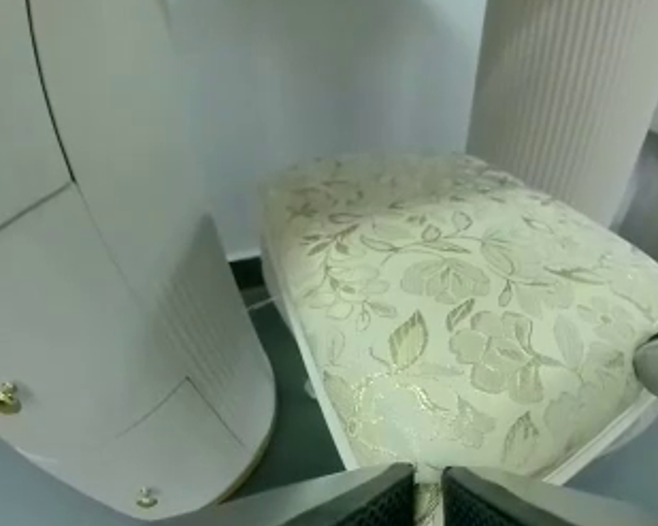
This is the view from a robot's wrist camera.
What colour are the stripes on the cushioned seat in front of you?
It has a floral pattern, not stripes.
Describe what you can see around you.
A padded seat covered in pale cream fabric with a floral and leaf pattern fills the middle of the view. White furniture with curved sides, ribbed panels and small gold-coloured knobs stands to the left, and another white ribbed surface is at the upper right. Behind the seat is a plain pale wall, and the tips of your gripper show at the bottom edge.
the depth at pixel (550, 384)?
4.2 inches
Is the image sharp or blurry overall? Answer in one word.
Blurry
